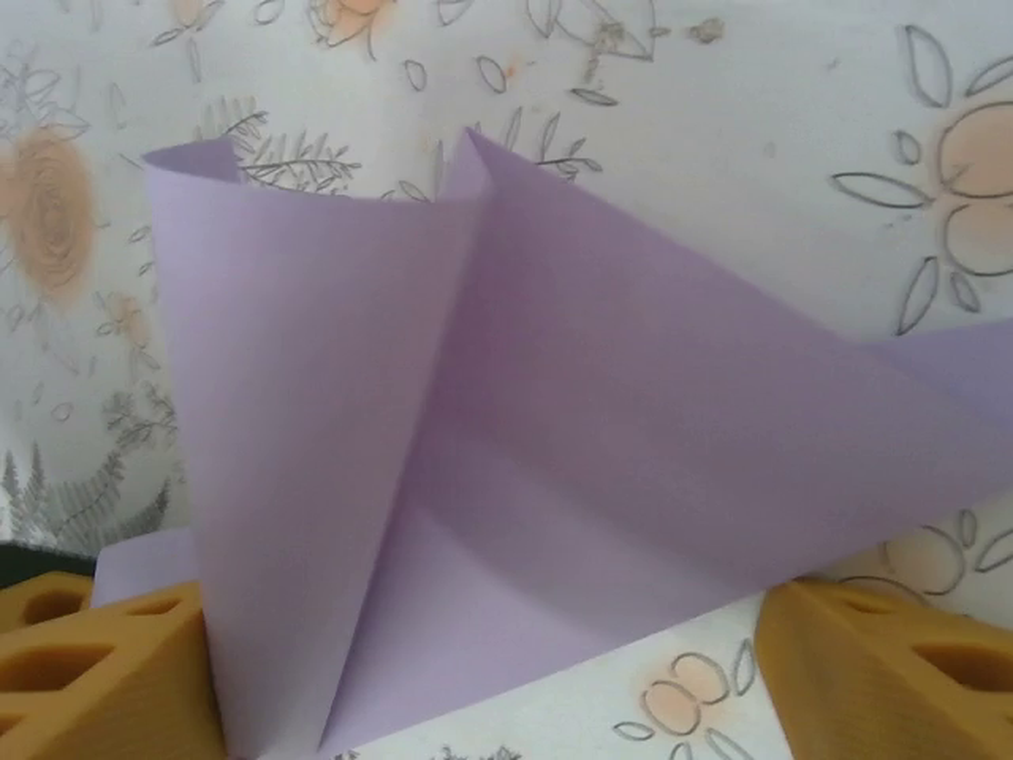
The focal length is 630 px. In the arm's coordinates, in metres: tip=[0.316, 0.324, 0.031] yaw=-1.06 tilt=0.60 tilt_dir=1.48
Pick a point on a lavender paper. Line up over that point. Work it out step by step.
Lavender paper: at (523, 444)
Where the gripper would land: (547, 575)
Gap right in the image ≈ -0.003 m
Gap up in the image ≈ 0.023 m
Image right, in the arm's axes = (cos(yaw), sin(yaw)) = (cos(-1.06), sin(-1.06)) = (0.489, -0.872)
Image up, in the arm's axes = (-sin(yaw), cos(yaw)) = (0.872, 0.489)
Move = gap right × image right + gap up × image up = -0.003 × (0.489, -0.872) + 0.023 × (0.872, 0.489) = (0.019, 0.014) m
Target = tip + move = (0.316, 0.324) + (0.019, 0.014) = (0.335, 0.338) m
Length of the move = √(0.019² + 0.014²) = 0.024 m
Lined up already (within 0.02 m)? 0.024 ≥ 0.02, so no
